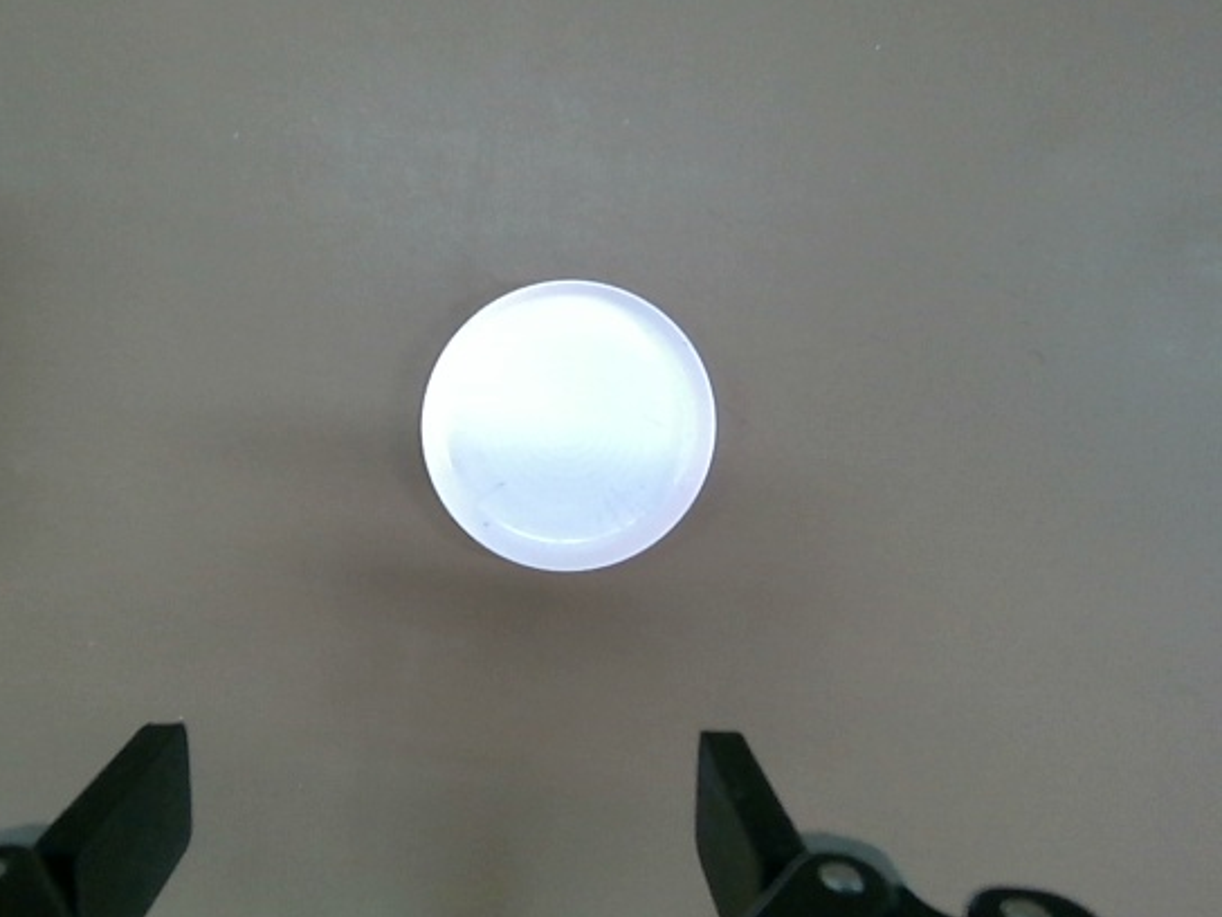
Planning a pinch grasp on the white plate at 571,421: how wide is it?
(1) 0.115 metres (2) 0.459 metres (3) 0.290 metres (4) 0.183 metres
Answer:
(4)
